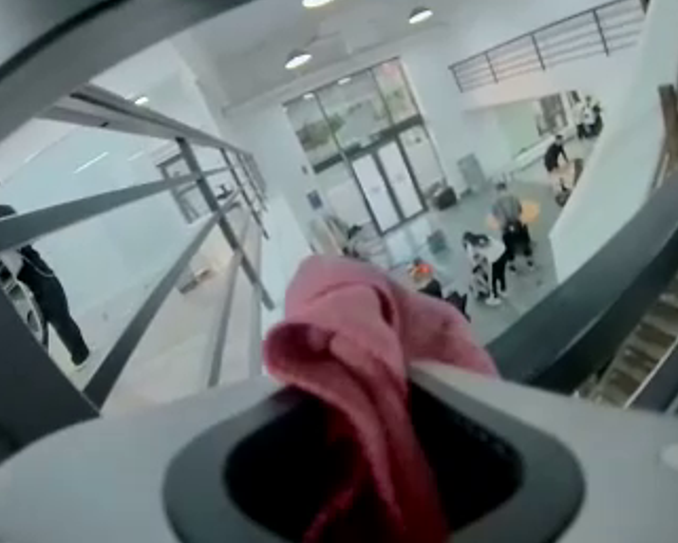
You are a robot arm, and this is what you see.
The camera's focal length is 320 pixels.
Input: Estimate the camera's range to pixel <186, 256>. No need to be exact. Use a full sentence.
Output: From the lens, pixel <186, 256> is about 0.7 meters away.
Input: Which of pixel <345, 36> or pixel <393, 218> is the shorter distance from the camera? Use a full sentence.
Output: Between pixel <345, 36> and pixel <393, 218>, the one more in the foreground is pixel <345, 36>.
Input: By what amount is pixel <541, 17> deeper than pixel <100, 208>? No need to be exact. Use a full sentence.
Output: Compared with pixel <100, 208>, pixel <541, 17> is farther from the lens by 3.5 meters.
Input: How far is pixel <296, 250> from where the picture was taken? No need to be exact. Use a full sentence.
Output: Judging by eye, pixel <296, 250> is 2.0 meters from the camera.
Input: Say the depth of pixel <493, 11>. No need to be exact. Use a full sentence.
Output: The estimated depth of pixel <493, 11> from the camera is 4.7 meters.
